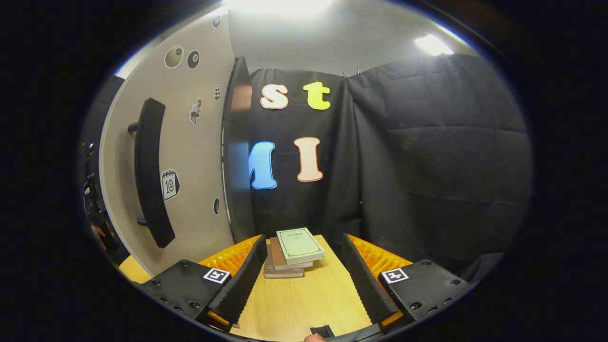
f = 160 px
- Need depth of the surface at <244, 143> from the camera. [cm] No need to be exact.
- 55 cm
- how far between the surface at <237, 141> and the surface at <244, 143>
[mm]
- 115 mm
